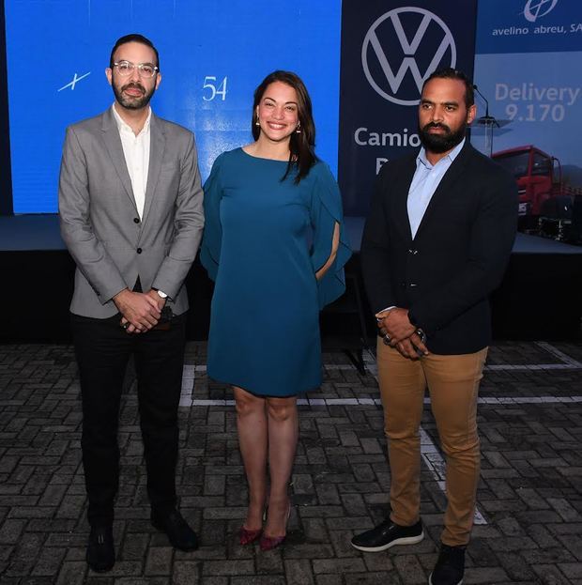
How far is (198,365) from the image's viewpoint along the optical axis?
20.0 feet

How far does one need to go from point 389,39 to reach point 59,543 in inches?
369

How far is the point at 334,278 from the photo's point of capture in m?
3.15

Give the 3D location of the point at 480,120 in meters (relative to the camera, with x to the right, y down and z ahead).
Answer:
(2.97, -2.69, 10.55)

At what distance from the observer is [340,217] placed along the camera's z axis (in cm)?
293

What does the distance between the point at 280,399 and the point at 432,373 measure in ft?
2.19

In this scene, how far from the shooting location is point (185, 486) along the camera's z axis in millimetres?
3773

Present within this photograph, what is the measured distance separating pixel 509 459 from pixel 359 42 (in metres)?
8.00

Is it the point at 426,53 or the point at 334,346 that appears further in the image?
the point at 426,53

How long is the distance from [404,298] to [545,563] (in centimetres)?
141

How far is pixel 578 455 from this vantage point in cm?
429

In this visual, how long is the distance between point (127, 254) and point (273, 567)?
4.97 ft

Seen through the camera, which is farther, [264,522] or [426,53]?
[426,53]

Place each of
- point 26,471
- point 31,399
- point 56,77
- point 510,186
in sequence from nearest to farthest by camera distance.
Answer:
point 510,186, point 26,471, point 31,399, point 56,77

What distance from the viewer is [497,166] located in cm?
267

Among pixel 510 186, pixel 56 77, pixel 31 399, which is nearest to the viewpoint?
pixel 510 186

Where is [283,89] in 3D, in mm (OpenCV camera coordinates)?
(-32, -821, 2725)

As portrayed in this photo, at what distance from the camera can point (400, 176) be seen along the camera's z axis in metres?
2.85

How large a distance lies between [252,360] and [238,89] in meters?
7.73

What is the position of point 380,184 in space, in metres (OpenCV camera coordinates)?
(0.39, -0.47, 2.93)

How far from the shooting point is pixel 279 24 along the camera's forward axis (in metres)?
9.70

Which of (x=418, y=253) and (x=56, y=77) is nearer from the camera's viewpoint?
(x=418, y=253)

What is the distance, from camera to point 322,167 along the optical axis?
288 centimetres
